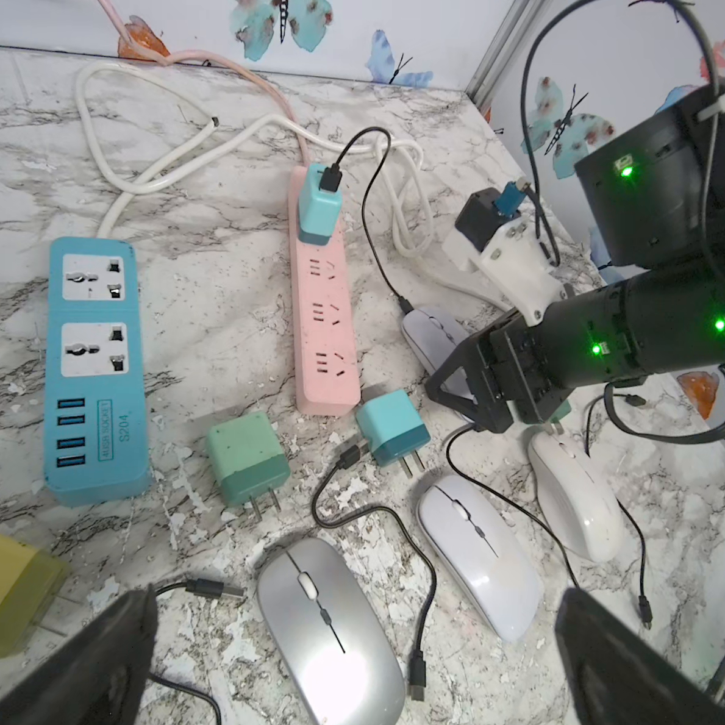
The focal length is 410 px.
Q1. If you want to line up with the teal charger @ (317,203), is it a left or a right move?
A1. Left

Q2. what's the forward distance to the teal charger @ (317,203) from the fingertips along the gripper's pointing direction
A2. 273 millimeters

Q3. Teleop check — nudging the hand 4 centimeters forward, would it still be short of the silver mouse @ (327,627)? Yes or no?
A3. Yes

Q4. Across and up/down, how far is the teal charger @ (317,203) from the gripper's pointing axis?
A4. Left 24 millimeters / up 55 millimeters

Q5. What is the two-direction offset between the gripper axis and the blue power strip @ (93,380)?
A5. Left 147 millimeters / down 22 millimeters

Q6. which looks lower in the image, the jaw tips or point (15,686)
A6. Point (15,686)

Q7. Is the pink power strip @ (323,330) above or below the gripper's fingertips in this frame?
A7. Above

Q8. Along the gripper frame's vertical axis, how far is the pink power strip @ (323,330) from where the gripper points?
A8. Down 27 millimeters

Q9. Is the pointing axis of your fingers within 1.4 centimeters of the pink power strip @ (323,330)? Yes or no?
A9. No

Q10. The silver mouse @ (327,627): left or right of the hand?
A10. Left

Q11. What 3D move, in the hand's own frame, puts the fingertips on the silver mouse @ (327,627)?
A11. Left 12 millimeters / down 137 millimeters / forward 84 millimeters

